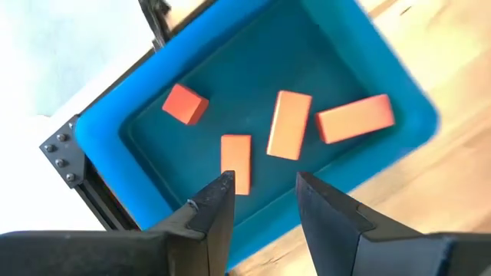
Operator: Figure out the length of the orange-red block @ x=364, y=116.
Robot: I'd guess 6.5 cm.
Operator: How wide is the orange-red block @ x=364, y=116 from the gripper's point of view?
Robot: Around 2.9 cm, I'd say.
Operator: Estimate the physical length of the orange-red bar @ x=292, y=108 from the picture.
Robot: Approximately 6.1 cm.
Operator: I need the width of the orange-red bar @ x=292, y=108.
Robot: 3.0 cm, roughly.
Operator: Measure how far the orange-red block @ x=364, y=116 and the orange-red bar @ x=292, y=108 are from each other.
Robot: That's roughly 6.5 cm.
